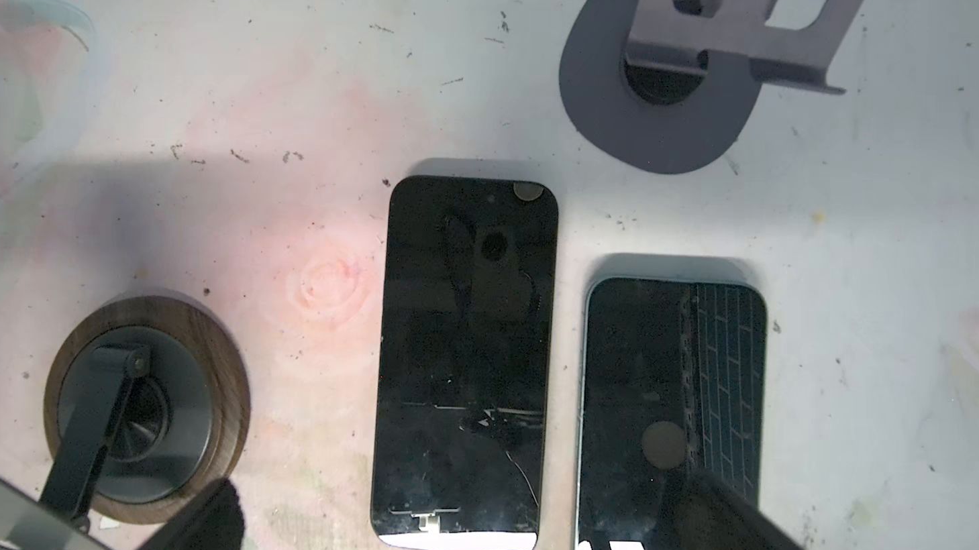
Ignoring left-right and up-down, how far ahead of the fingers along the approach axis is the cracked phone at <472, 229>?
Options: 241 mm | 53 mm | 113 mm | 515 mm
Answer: 113 mm
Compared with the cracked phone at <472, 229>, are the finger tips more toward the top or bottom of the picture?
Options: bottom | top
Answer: bottom
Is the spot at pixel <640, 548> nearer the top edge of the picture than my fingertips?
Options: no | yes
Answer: no
